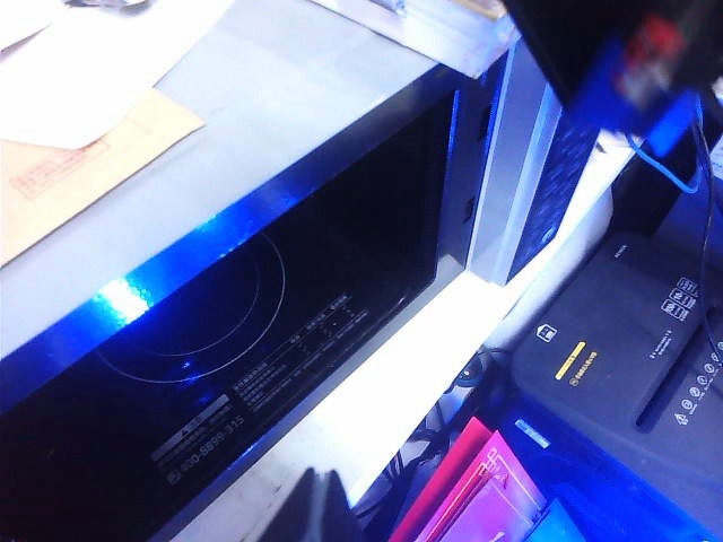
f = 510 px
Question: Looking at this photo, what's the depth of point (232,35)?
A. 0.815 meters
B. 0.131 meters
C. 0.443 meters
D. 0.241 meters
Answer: D.

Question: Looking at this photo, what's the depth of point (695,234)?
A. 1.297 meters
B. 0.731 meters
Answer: B.

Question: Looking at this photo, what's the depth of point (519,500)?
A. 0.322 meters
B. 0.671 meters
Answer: B.

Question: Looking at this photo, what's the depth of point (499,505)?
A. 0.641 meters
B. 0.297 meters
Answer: A.

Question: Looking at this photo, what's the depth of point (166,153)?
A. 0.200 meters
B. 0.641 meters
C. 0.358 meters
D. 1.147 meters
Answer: A.

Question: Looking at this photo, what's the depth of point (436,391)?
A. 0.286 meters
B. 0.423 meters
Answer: B.

